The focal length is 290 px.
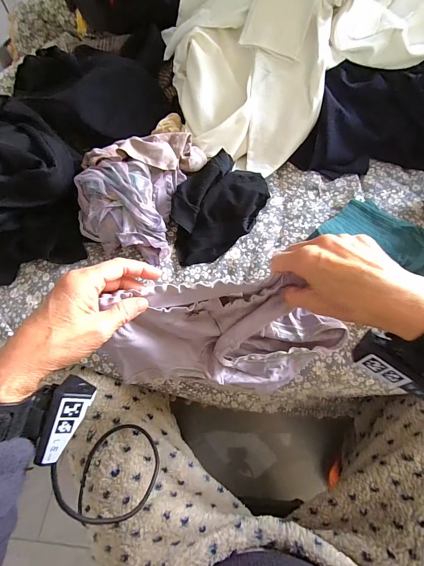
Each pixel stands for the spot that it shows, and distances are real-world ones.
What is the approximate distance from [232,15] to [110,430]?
68.3cm

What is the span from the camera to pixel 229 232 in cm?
43.4

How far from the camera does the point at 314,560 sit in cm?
35.1

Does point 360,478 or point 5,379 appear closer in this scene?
point 5,379

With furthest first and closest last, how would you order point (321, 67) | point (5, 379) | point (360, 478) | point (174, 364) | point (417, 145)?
point (417, 145), point (321, 67), point (360, 478), point (174, 364), point (5, 379)

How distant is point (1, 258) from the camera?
43.5 centimetres

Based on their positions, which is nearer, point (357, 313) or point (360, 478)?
point (357, 313)

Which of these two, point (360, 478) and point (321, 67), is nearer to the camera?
point (360, 478)

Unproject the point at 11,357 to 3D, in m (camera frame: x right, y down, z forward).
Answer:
(-0.150, 0.056, 0.214)

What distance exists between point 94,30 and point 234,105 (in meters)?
0.434

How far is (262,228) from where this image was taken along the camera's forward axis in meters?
0.449

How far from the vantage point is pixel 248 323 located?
1.114 ft

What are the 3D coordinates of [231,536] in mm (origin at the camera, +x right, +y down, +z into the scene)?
(24, 319, 360)

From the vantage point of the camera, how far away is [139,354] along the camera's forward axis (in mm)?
306

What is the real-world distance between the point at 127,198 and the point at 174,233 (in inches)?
3.56

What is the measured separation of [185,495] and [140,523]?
0.065m

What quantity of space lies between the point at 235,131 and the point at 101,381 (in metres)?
0.454

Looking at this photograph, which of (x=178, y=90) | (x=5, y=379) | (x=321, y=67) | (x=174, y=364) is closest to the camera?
(x=5, y=379)

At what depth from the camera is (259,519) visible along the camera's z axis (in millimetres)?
381

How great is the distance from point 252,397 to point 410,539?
0.798ft

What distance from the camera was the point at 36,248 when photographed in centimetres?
44.0

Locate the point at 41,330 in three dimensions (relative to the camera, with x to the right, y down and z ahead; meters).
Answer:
(-0.132, 0.037, 0.222)

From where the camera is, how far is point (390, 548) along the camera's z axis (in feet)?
1.138
